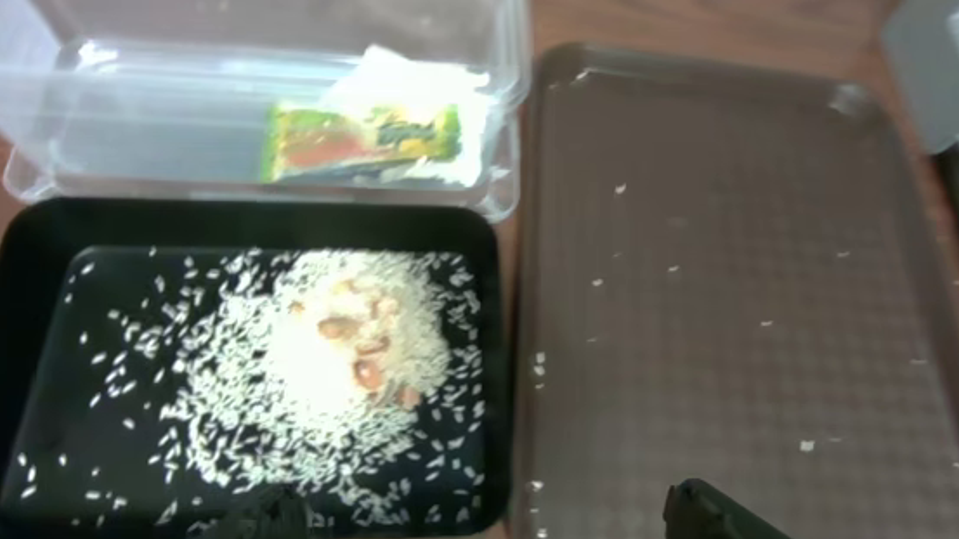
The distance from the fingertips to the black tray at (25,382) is 0.32 m.
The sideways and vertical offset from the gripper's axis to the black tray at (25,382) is 0.25 m left and 0.09 m down.
